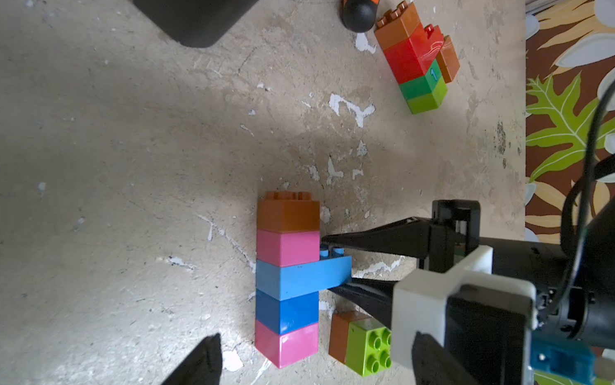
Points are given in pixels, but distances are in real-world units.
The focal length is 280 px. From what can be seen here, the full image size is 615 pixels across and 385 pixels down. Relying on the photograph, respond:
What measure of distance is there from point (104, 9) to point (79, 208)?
94mm

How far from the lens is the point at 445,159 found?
0.364 metres

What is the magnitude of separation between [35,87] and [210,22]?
0.082 metres

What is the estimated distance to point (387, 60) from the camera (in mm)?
288

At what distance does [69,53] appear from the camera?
13.8 centimetres

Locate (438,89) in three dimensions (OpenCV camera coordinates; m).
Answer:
(0.142, -0.104, 0.293)

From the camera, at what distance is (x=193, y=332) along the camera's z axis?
170 millimetres

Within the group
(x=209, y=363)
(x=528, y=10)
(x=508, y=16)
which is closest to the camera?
(x=209, y=363)

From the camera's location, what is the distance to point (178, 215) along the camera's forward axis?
166mm

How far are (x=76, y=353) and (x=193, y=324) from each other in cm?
5.3

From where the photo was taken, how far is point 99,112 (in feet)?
0.476

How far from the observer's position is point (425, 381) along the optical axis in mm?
91

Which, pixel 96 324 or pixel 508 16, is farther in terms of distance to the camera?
pixel 508 16

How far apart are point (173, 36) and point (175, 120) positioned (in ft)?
0.140

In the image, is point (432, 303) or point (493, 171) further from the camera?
point (493, 171)

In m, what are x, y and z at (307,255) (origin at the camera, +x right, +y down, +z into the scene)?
(0.000, 0.039, 0.183)

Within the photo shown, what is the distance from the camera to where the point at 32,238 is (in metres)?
0.130
